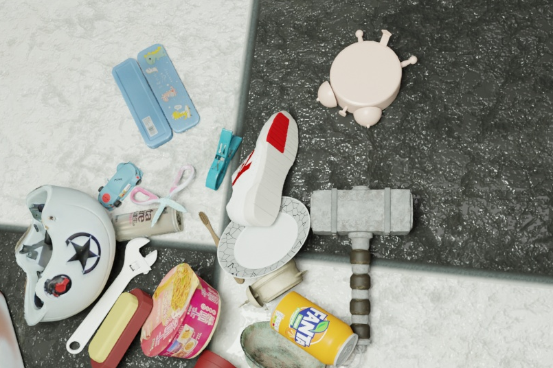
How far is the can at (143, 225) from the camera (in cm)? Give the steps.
Edge pixels: (114, 229), (182, 217)
Real span across the view ≈ 13.5 cm
Apparent span = √((182 - 114)² + (229 - 217)²) = 69 px
Focal length ≈ 630 px
Distance = focal length × real span / apparent span = 630 × 13.5 / 69 = 123.3 cm
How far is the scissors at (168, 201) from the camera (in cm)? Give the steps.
Edge pixels: (129, 198), (195, 169)
Real span across the view ≈ 14.0 cm
Apparent span = √((195 - 129)² + (198 - 169)²) = 72 px
Distance = focal length × real span / apparent span = 630 × 14.0 / 72 = 122.5 cm
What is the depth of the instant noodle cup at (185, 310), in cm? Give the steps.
Edge pixels: (183, 262), (183, 358)
Real span across the view ≈ 17.4 cm
Apparent span = 358 - 262 = 96 px
Distance = focal length × real span / apparent span = 630 × 17.4 / 96 = 114.2 cm
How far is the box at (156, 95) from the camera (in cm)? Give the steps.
Edge pixels: (128, 58), (170, 140)
Real span across the view ≈ 18.9 cm
Apparent span = √((170 - 128)² + (140 - 58)²) = 92 px
Distance = focal length × real span / apparent span = 630 × 18.9 / 92 = 129.4 cm
